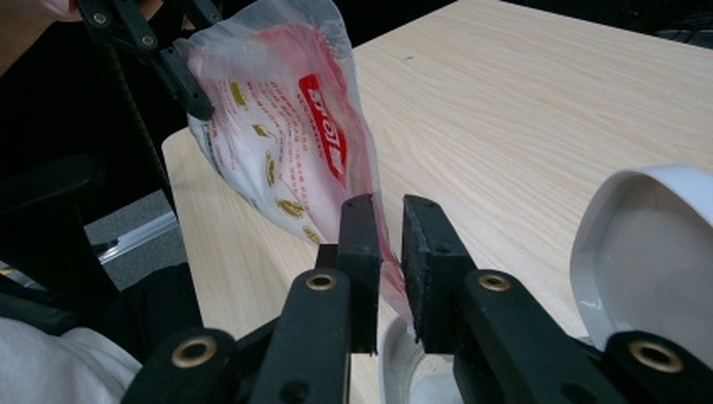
The range from the camera to point (x=451, y=56) is 0.517m.
In the comparison between point (x=517, y=366) and point (x=660, y=224), the closer to the camera is point (x=517, y=366).
Along the camera's viewing axis, point (x=476, y=29) is 0.558m out.
